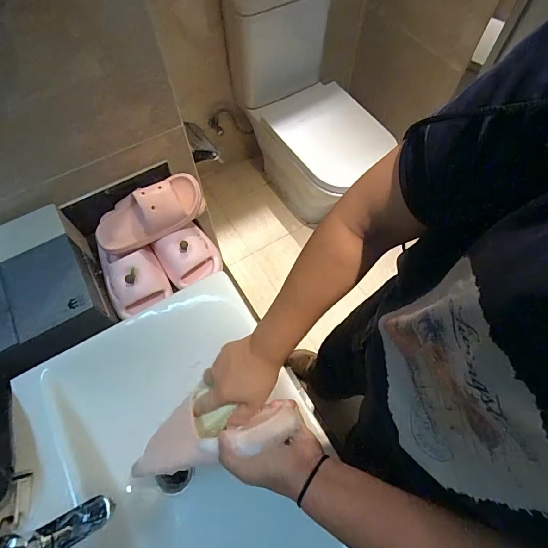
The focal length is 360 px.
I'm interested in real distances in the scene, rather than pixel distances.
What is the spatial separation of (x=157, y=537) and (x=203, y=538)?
0.066m

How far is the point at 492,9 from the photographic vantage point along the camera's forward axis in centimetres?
103.0

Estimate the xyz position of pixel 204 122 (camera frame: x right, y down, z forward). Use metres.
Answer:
(-0.277, -0.611, 1.395)

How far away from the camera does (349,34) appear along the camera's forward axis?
4.578 feet

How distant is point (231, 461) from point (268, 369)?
0.111m

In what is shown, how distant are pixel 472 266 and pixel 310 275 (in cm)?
19.5

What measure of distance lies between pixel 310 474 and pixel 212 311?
0.319 m

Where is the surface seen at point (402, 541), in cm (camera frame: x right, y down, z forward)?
(11.3, 23.4, 33.0)

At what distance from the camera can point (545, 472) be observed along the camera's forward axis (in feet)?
0.704

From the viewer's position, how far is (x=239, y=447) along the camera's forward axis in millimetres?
420

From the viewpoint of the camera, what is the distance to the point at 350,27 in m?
1.357

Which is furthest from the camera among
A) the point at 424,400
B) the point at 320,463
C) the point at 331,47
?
the point at 331,47

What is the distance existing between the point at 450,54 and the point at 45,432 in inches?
57.26

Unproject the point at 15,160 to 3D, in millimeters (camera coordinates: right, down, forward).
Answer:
(-444, -197, 604)

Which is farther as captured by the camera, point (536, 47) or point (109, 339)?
point (109, 339)

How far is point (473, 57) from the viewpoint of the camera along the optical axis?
3.764ft

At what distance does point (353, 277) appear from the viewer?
397 millimetres

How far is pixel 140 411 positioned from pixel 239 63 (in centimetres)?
117.0

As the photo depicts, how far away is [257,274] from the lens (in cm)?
144.9

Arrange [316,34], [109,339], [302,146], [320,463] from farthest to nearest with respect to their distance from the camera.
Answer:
1. [316,34]
2. [302,146]
3. [109,339]
4. [320,463]

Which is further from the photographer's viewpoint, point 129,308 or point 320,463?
point 129,308

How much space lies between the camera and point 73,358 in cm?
55.9

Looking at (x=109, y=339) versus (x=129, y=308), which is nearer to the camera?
(x=109, y=339)
